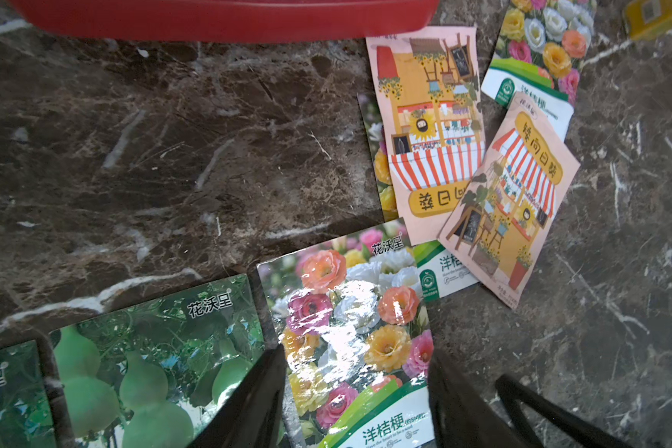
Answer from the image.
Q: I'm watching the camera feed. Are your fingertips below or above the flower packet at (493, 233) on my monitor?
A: The fingertips appear below the flower packet at (493, 233) in the picture.
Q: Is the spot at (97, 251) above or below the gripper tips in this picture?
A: The spot at (97, 251) appears above the gripper tips in the picture.
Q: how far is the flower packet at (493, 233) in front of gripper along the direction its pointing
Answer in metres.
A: Around 0.146 metres to go.
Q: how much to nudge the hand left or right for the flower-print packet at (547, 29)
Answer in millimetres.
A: Estimate: 214 millimetres right.
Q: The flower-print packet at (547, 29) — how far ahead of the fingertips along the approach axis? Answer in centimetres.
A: Around 27.8 centimetres forward.
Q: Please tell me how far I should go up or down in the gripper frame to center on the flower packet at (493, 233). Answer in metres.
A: Move 0.034 metres down.
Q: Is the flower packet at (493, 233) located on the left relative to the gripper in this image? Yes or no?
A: No.
